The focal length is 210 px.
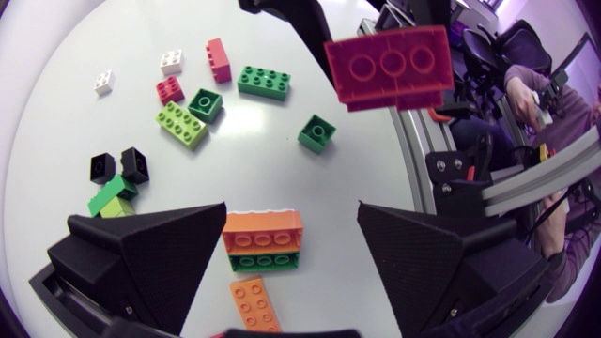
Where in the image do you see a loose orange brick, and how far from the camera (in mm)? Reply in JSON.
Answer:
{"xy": [252, 305], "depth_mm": 159}

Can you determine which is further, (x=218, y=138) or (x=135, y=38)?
(x=135, y=38)

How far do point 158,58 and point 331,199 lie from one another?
0.336m

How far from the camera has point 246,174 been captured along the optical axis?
227 millimetres

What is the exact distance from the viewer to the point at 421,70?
84mm

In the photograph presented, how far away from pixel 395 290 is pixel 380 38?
110 mm

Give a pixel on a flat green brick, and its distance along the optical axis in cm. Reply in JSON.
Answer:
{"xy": [262, 84], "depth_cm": 25.3}

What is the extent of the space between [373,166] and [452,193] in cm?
10.7

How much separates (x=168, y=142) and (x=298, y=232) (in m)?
0.184

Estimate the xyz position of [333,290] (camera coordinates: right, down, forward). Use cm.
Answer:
(4.6, 14.6, 18.9)

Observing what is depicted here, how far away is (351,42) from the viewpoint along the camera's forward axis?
0.089 m

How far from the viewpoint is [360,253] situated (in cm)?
20.8

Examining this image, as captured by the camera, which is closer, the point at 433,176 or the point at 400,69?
the point at 400,69

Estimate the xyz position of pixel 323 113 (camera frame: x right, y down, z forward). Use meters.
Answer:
(0.042, -0.051, 0.270)

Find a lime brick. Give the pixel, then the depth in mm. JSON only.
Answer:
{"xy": [182, 126], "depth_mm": 218}

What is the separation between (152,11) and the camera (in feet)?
1.092

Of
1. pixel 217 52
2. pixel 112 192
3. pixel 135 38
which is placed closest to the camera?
pixel 112 192

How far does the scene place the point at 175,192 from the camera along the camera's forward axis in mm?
207

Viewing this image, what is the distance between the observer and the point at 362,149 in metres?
0.257

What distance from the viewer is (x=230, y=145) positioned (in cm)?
23.7
